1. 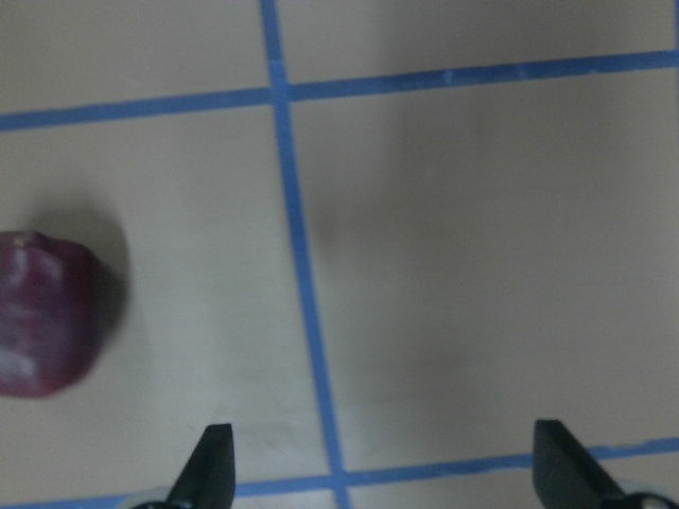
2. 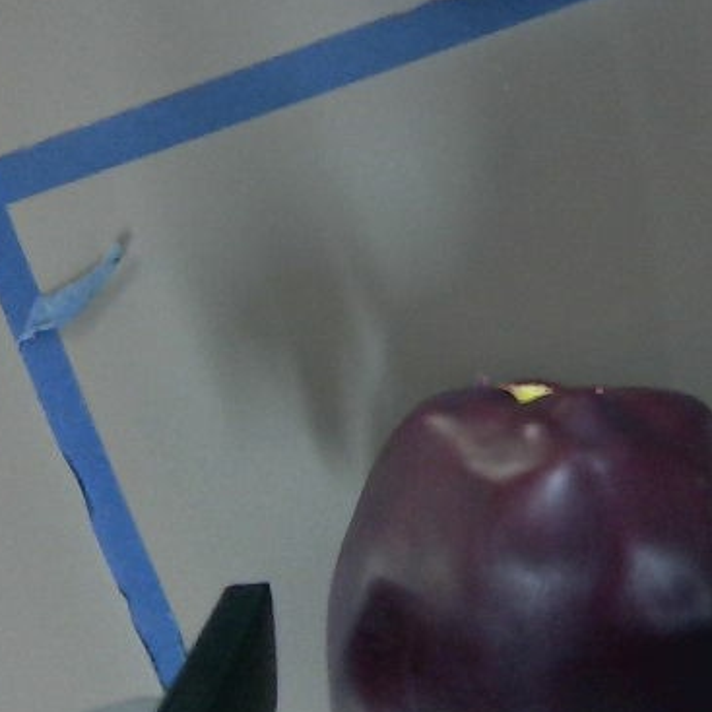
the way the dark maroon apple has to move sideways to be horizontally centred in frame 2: left.
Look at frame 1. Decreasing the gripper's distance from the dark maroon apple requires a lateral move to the left.
